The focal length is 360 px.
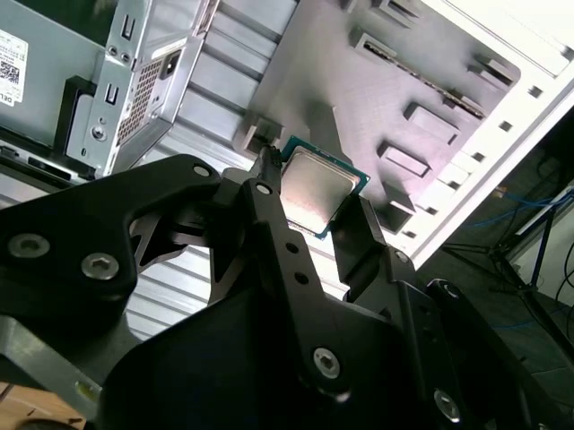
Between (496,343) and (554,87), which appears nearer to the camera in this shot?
(496,343)

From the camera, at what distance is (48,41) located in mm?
195

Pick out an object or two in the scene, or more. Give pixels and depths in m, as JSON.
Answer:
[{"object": "grey moulded tray", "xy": [395, 90], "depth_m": 0.349}, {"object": "cpu", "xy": [323, 187], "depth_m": 0.156}]

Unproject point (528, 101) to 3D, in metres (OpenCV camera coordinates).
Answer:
(0.246, -0.112, 0.356)

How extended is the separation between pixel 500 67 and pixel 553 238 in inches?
50.11

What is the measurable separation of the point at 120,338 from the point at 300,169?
102 mm

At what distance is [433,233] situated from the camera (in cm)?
44.5

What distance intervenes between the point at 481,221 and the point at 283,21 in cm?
136.9

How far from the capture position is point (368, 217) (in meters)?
0.145

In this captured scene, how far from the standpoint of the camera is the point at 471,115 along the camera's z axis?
0.334m

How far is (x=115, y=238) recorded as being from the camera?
7.3 centimetres

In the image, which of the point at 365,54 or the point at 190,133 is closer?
the point at 365,54

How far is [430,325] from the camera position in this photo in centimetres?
9.0

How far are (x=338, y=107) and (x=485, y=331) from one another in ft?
0.958

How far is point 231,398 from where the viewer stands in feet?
0.193

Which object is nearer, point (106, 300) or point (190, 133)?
point (106, 300)

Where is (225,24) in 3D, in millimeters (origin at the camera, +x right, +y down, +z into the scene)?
(-56, -175, 330)

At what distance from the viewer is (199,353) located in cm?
6.3
